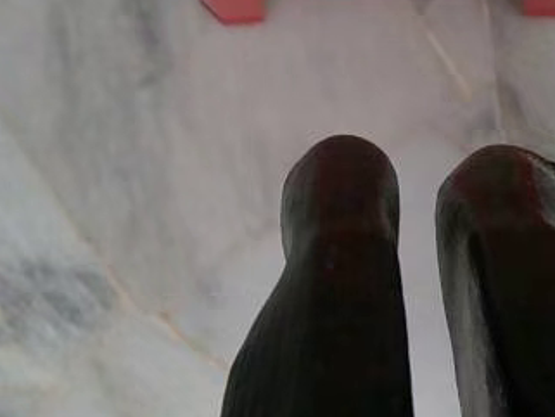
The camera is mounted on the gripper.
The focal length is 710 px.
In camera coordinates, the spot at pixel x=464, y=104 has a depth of 61.6cm.
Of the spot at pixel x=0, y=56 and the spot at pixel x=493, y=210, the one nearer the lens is the spot at pixel x=493, y=210.
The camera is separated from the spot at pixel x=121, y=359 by 69.3cm.
